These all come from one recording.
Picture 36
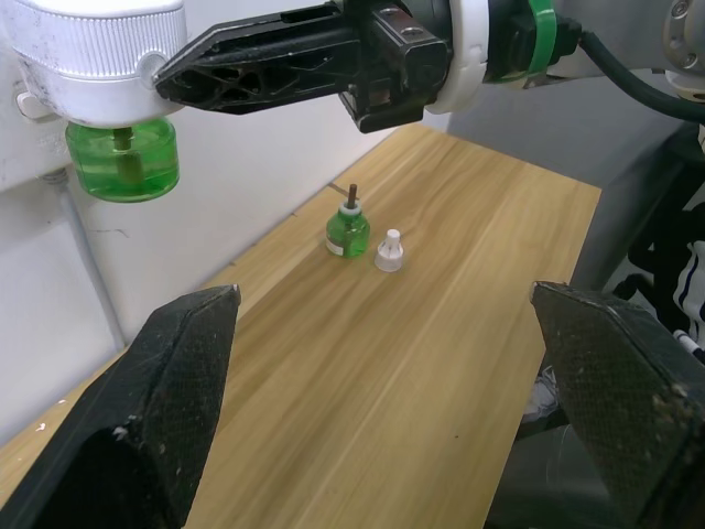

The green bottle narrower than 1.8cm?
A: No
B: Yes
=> A
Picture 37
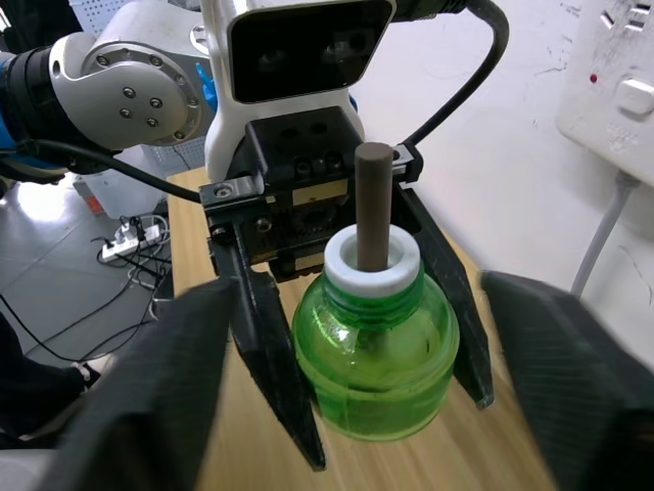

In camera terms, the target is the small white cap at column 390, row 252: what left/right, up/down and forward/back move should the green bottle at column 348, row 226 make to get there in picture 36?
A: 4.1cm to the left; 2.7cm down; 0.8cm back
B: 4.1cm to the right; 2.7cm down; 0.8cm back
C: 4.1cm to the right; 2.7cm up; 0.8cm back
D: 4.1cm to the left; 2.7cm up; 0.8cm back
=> B
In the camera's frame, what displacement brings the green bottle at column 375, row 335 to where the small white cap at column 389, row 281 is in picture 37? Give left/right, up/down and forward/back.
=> 0.2cm to the right; 1.3cm up; 0.8cm back
